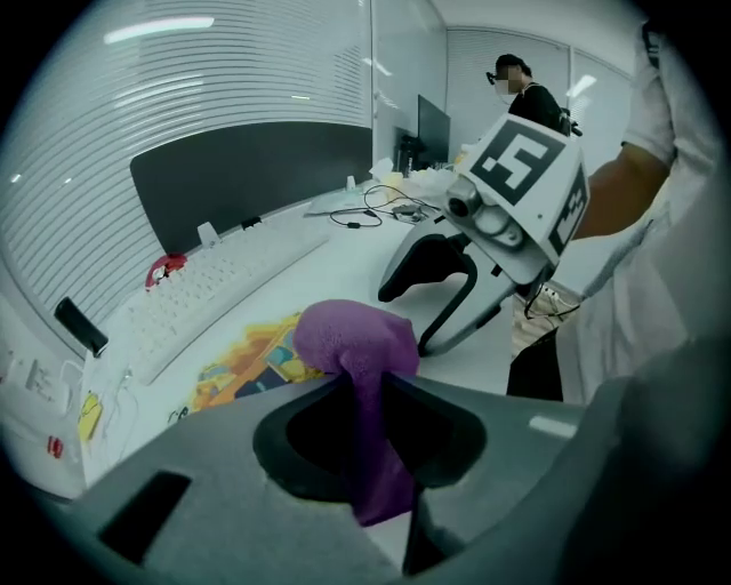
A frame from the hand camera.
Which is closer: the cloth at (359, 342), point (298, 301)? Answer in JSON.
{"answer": "cloth at (359, 342)"}

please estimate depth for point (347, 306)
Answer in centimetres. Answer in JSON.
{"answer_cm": 12}

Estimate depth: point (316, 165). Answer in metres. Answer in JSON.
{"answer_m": 0.48}

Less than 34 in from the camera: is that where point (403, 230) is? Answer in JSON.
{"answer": true}

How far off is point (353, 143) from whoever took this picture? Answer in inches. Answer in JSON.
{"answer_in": 22}

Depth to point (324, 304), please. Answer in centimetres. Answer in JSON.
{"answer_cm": 12}

